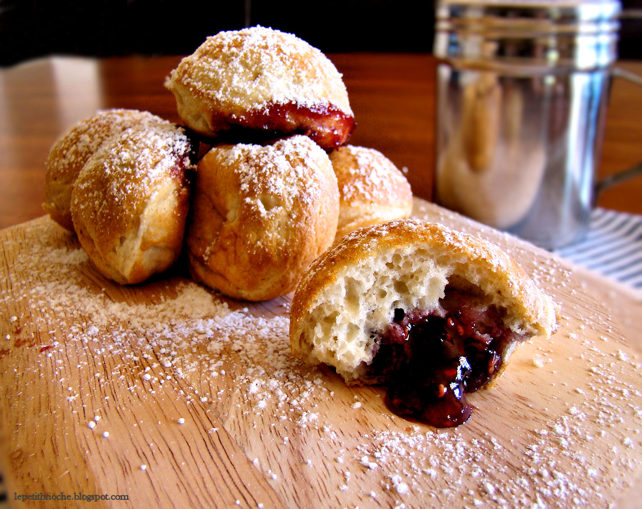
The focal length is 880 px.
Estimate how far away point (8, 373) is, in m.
0.193
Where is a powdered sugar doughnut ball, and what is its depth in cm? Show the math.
Pixel: (262, 88)
Opposite edges: (172, 73), (348, 102)
Size in pixels = √((348 − 172)² + (102 − 73)²) = 178 px
Actual size ≈ 4.3 cm
Depth = focal length × actual size ÷ size in pixels = 880 × 4.3 ÷ 178 = 21.3 cm
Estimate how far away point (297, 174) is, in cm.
21.0
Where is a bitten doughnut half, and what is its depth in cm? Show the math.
Pixel: (416, 315)
Opposite edges: (291, 306), (555, 325)
Size in pixels = √((555 − 291)² + (325 − 306)²) = 265 px
Actual size ≈ 5.6 cm
Depth = focal length × actual size ÷ size in pixels = 880 × 5.6 ÷ 265 = 18.6 cm
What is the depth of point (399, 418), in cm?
18.1
